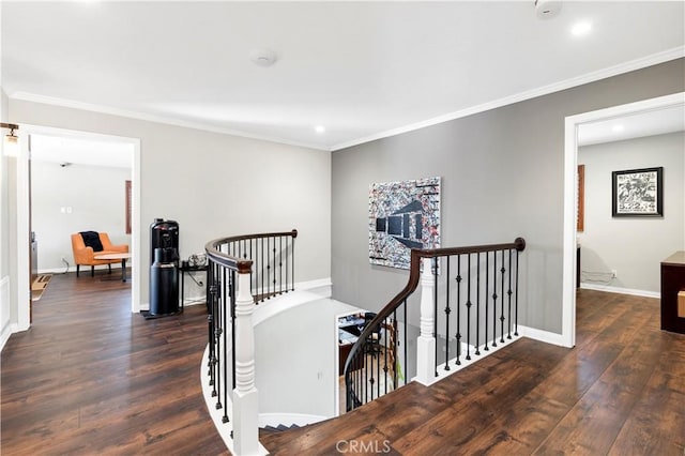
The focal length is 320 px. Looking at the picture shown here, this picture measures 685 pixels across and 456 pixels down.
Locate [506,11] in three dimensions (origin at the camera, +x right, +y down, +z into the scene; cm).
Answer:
(107, -141, 206)

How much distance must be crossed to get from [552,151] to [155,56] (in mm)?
3812

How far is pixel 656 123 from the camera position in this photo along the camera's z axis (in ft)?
14.5

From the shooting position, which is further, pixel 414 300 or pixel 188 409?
pixel 414 300

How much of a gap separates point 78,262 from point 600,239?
10.4 meters

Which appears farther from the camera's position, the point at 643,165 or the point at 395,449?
the point at 643,165

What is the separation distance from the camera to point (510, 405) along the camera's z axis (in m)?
2.12

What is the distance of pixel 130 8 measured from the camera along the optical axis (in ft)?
6.72

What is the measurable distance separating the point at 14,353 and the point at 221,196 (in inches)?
109

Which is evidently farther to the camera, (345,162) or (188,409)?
(345,162)

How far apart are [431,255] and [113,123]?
4.13 metres

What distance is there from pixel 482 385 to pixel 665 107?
108 inches

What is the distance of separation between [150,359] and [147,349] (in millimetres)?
252

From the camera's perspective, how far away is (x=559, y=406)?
210cm

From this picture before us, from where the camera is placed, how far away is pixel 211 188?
4.72m

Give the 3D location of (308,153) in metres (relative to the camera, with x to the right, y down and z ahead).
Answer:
(-0.61, -1.35, 5.79)

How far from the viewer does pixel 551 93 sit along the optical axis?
3.25m

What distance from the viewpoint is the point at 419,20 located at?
2178 millimetres

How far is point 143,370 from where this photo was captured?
2607 mm

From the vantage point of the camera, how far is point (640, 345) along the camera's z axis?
3127 millimetres

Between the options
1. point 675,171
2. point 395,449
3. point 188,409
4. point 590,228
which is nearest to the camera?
point 395,449

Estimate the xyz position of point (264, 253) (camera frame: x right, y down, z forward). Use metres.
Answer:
(-1.30, 0.42, 5.34)

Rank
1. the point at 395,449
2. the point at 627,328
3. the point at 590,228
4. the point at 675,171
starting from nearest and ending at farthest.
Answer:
1. the point at 395,449
2. the point at 627,328
3. the point at 675,171
4. the point at 590,228
